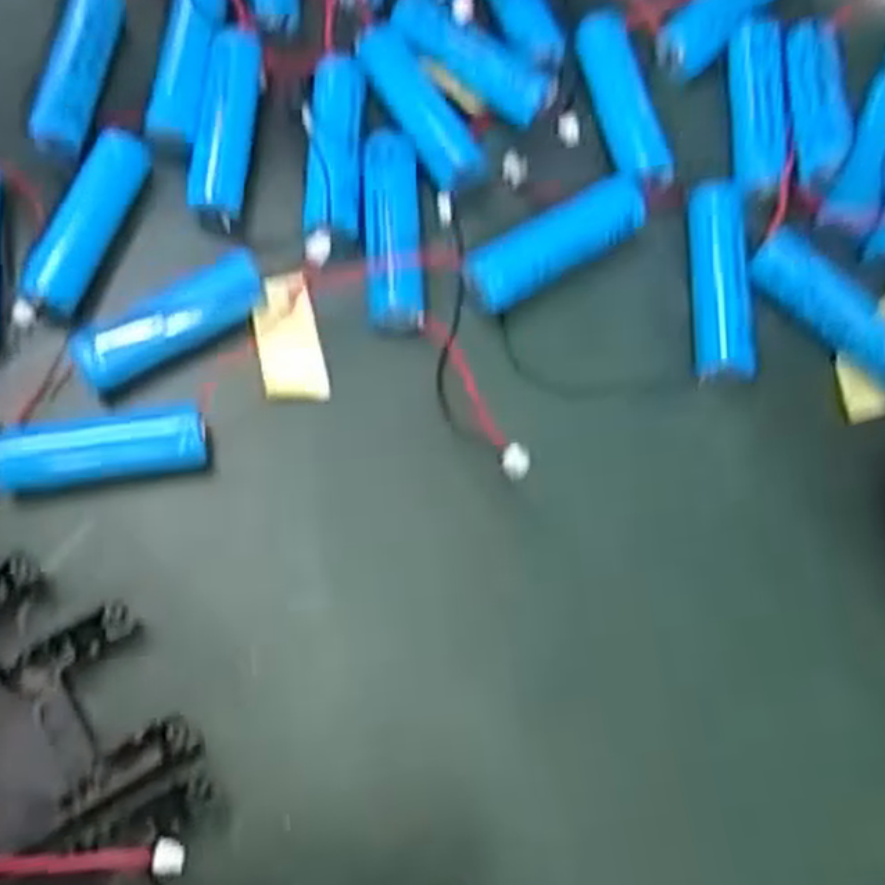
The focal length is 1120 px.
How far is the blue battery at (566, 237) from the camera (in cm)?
28.7
